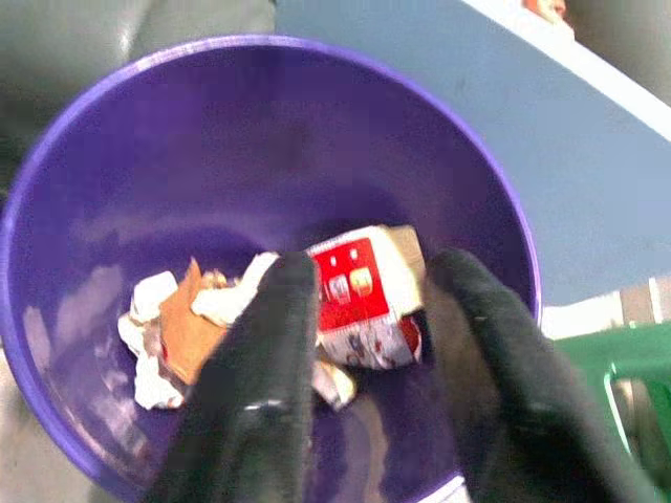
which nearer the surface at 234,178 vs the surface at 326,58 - The surface at 326,58
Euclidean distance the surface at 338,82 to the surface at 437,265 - 9.0 inches
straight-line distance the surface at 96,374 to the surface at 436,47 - 12.5 inches
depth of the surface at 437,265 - 3.7 inches
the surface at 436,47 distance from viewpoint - 11.3 inches
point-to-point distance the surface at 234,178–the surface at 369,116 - 5.0 inches
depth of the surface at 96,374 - 11.1 inches
